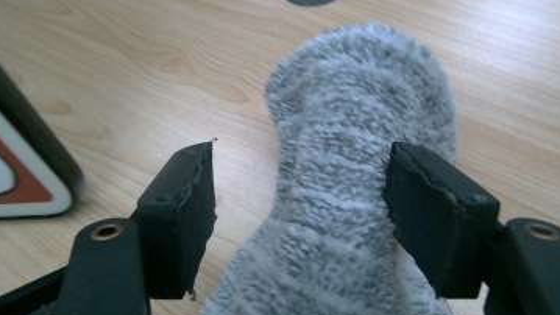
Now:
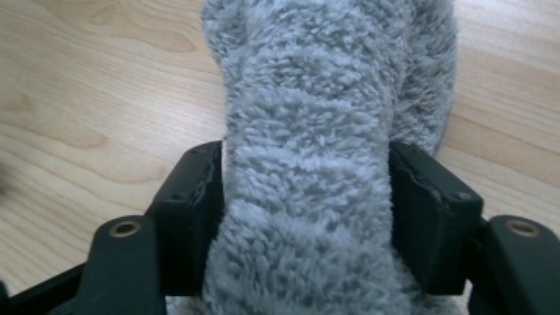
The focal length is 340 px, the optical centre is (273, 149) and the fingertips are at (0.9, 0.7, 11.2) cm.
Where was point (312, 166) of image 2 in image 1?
[347, 206]
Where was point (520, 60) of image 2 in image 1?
[510, 132]
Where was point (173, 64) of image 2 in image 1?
[230, 112]
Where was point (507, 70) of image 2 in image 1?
[500, 140]
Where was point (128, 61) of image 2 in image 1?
[193, 106]
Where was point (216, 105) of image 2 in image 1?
[265, 149]
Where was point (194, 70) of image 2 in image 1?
[247, 119]
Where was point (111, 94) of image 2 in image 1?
[177, 132]
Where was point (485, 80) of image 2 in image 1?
[482, 146]
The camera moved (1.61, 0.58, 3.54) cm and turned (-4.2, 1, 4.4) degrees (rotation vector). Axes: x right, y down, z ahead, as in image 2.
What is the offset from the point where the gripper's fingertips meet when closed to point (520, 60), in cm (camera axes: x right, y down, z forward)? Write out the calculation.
Same point in image 1: (510, 132)
Lens distortion: small
With the camera's turn undone = (510, 132) rotated by (4.2, -1, -4.4) degrees = (500, 89)
Shift in y = 89 − 60 = 29 px
Pixels from centre = 89 − 149 = -60 px
Depth = (focal length × move down − pixels from centre × move ahead) / shift = (340 × 0.58 − (-60) × 3.54) / 29 = (197.2 − (-212.4)) / 29 = 409.6 / 29 = 14.1 cm
Right of the camera = (x − centre x) × depth / focal length = (520 − 273) × 14.1 / 340 = 10.2 cm
Down from the camera = (y − centre y) × depth / focal length = (60 − 149) × 14.1 / 340 = -3.7 cm
Offset = (right, down, depth) − fingertips = (10.2, -3.7, 14.1) − (0.9, 0.7, 11.2) = (9.3, -4.4, 2.9) cm
If I closed now, would that point be between the fingertips? no
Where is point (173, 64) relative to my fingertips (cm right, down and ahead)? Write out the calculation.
Same point in image 1: (230, 112)
Lens distortion: small
With the camera's turn undone = (230, 112) rotated by (4.2, -1, -4.4) degrees = (220, 90)
Shift in x = 220 − 173 = 47 px
Pixels from centre = 220 − 273 = -53 px
Depth = (focal length × move right − pixels from centre × move ahead) / shift = (340 × 1.61 − (-53) × 3.54) / 47 = (547.4 − (-187.62)) / 47 = 735.02 / 47 = 15.6 cm
Right of the camera = (x − centre x) × depth / focal length = (173 − 273) × 15.6 / 340 = -4.6 cm
Down from the camera = (y − centre y) × depth / focal length = (64 − 149) × 15.6 / 340 = -3.9 cm
Offset = (right, down, depth) − fingertips = (-4.6, -3.9, 15.6) − (0.9, 0.7, 11.2) = (-5.5, -4.6, 4.4) cm
If I closed now, would that point be between the fingertips? no
